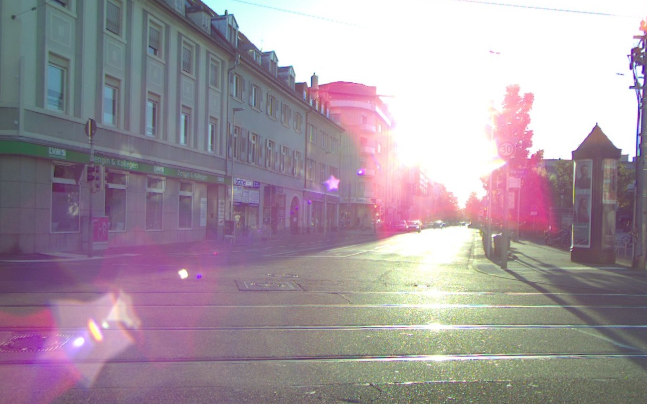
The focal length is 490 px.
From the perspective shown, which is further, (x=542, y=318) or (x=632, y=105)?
(x=632, y=105)

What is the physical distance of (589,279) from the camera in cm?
1218

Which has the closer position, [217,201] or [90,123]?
[90,123]

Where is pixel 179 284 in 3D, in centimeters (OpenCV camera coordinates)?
(-273, 150, 908)

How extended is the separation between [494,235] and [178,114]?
63.1 ft

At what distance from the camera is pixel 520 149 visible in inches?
1016

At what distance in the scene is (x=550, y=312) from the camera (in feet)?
25.4

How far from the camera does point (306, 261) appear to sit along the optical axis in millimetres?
14537

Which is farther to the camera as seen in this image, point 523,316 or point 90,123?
point 90,123

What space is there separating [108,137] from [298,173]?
24575 millimetres

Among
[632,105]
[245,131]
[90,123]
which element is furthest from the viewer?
[245,131]

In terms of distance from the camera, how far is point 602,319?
288 inches

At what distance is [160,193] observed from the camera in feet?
78.4

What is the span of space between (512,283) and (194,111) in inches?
813

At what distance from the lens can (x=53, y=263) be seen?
476 inches

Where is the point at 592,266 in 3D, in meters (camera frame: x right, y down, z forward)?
(8.08, 1.90, 15.84)

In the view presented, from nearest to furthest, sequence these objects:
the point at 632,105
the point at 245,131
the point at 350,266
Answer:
the point at 350,266, the point at 632,105, the point at 245,131

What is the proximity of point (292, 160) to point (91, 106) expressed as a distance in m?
23.9

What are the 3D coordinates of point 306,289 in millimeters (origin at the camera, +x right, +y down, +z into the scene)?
(-315, 1516, 8820)

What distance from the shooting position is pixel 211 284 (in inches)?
360

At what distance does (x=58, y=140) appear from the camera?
1766 centimetres

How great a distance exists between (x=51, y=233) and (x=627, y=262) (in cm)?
2013

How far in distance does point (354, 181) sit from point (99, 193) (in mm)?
54826
